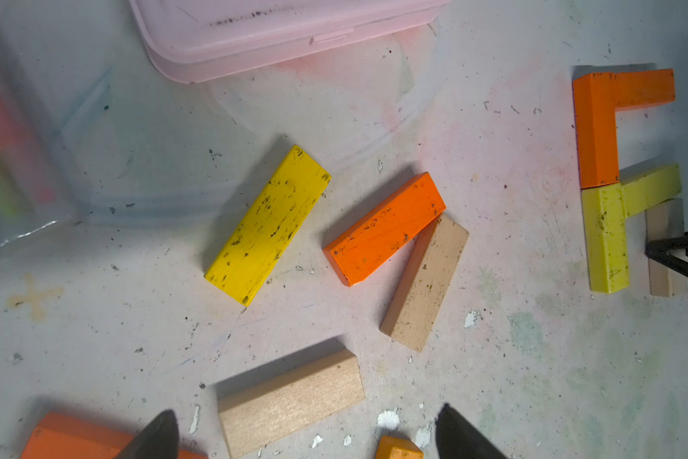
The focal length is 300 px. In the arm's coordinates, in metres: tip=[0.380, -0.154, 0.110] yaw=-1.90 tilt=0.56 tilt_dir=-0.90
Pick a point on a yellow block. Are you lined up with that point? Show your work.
Yellow block: at (240, 269)
Going straight down, the gripper lands at: (257, 329)
Gap right in the picture ≈ -0.012 m
Gap up in the picture ≈ 0.037 m
Picture right, in the arm's axes = (cos(yaw), sin(yaw)) = (cos(-1.90), sin(-1.90)) = (-0.323, -0.946)
Picture up, in the arm's axes = (-sin(yaw), cos(yaw)) = (0.946, -0.323)
Move = gap right · picture right + gap up · picture up = -0.012 · (-0.323, -0.946) + 0.037 · (0.946, -0.323) = (0.039, -0.001) m
New position = tip + move = (0.380, -0.154) + (0.039, -0.001) = (0.419, -0.155) m
Length of the move = √(0.039² + (-0.001)²) = 0.039 m
Lined up (within 0.02 m)? 0.039 ≥ 0.02, so no
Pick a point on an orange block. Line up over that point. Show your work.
Orange block: at (373, 239)
Going straight down, the gripper lands at: (257, 329)
Gap right in the picture ≈ 0.072 m
Gap up in the picture ≈ 0.052 m
Picture right, in the arm's axes = (cos(yaw), sin(yaw)) = (cos(-1.90), sin(-1.90)) = (-0.323, -0.946)
Picture up, in the arm's axes = (-sin(yaw), cos(yaw)) = (0.946, -0.323)
Move = gap right · picture right + gap up · picture up = 0.072 · (-0.323, -0.946) + 0.052 · (0.946, -0.323) = (0.026, -0.085) m
New position = tip + move = (0.380, -0.154) + (0.026, -0.085) = (0.406, -0.239) m
Length of the move = √(0.026² + (-0.085)²) = 0.089 m
Already lined up (within 0.02 m)? 0.089 ≥ 0.02, so no
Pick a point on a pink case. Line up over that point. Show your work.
Pink case: at (225, 15)
Going straight down, the gripper lands at: (257, 329)
Gap right in the picture ≈ -0.021 m
Gap up in the picture ≈ 0.155 m
Picture right, in the arm's axes = (cos(yaw), sin(yaw)) = (cos(-1.90), sin(-1.90)) = (-0.323, -0.946)
Picture up, in the arm's axes = (-sin(yaw), cos(yaw)) = (0.946, -0.323)
Move = gap right · picture right + gap up · picture up = -0.021 · (-0.323, -0.946) + 0.155 · (0.946, -0.323) = (0.153, -0.030) m
New position = tip + move = (0.380, -0.154) + (0.153, -0.030) = (0.533, -0.184) m
Length of the move = √(0.153² + (-0.030)²) = 0.156 m
Already lined up (within 0.02 m)? 0.156 ≥ 0.02, so no
